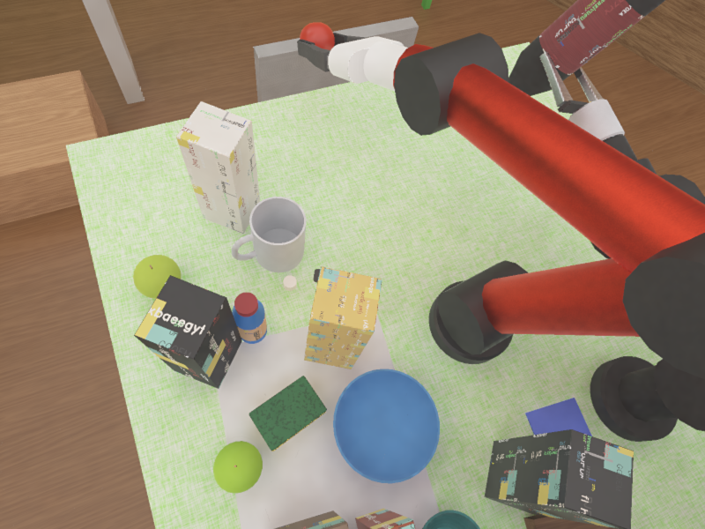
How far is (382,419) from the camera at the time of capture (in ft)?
2.21

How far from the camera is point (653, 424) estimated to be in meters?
0.69

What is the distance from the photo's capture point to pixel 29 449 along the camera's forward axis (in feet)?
4.28

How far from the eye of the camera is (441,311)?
0.69 meters

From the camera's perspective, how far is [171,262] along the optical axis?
0.69 m

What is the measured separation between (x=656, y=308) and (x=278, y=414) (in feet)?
1.55

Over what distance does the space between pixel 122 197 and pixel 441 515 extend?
69.8 centimetres

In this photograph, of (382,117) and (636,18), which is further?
(382,117)

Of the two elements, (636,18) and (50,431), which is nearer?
(636,18)

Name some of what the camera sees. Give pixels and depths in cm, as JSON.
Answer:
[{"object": "bowl", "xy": [386, 426], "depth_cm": 67.1}, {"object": "box", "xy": [221, 165], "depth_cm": 60.7}, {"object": "bottle", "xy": [249, 317], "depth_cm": 60.7}]

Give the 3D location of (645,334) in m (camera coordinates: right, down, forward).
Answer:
(0.242, 0.058, 0.377)

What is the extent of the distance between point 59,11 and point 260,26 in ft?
2.82

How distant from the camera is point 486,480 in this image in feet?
2.17

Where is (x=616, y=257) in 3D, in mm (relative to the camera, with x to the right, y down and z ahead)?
(233, -6, 404)

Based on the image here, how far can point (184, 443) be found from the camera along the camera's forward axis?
63.2 cm

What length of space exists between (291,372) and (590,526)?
46.7cm

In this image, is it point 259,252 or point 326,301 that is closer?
point 326,301

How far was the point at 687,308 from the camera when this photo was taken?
334 millimetres
